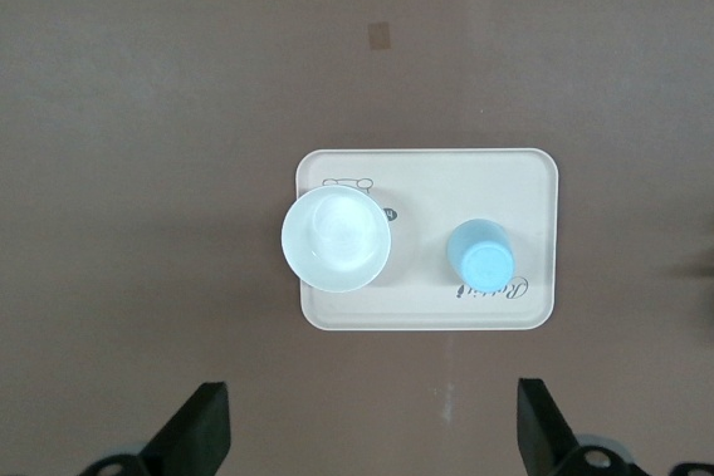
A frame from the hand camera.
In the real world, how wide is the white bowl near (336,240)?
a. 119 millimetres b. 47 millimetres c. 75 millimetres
a
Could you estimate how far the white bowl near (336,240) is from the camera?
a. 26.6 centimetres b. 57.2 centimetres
b
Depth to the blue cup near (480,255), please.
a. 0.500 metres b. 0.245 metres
a
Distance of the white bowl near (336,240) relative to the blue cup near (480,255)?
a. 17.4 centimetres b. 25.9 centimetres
a
